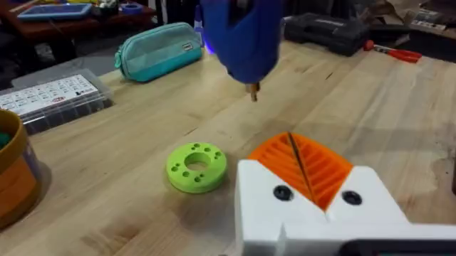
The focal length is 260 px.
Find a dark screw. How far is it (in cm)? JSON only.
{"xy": [282, 191], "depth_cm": 14.1}
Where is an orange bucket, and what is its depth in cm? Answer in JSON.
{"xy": [19, 184], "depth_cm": 29.9}
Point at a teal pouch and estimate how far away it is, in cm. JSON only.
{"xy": [164, 48], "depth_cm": 63.3}
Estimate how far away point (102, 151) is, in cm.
42.0
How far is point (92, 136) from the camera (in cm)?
44.9
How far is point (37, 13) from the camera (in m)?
1.290
